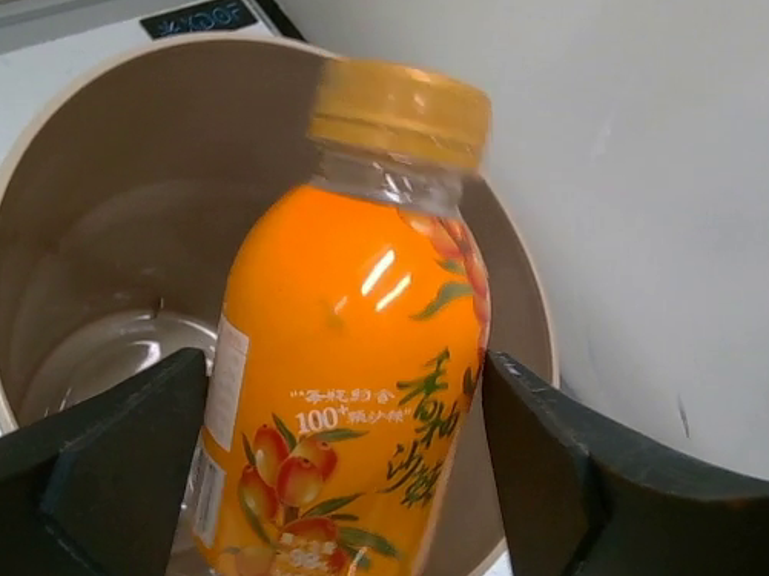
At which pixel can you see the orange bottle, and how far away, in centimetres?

(x=344, y=398), 11.7 cm

